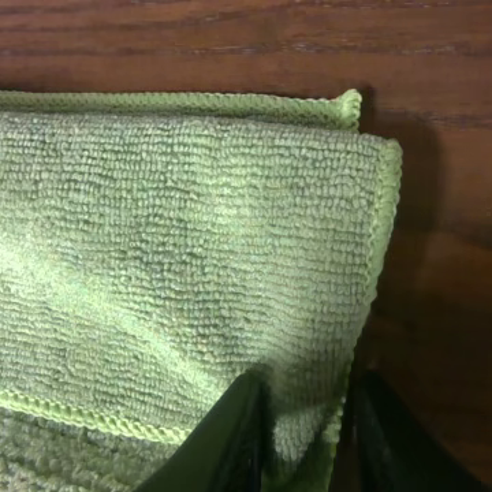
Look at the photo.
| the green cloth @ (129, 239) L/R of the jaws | left |
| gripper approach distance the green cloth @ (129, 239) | 0.02m |
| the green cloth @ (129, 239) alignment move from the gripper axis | left by 0.04m, up by 0.03m |
